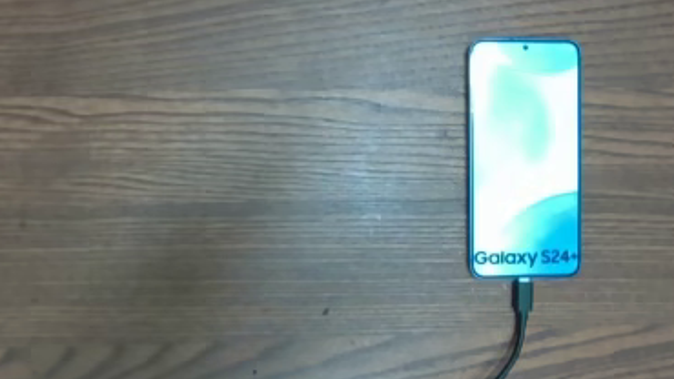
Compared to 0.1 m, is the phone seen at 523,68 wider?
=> nope
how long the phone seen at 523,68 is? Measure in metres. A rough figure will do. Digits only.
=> 0.16
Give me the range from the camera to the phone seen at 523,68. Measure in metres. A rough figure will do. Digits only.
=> 0.39
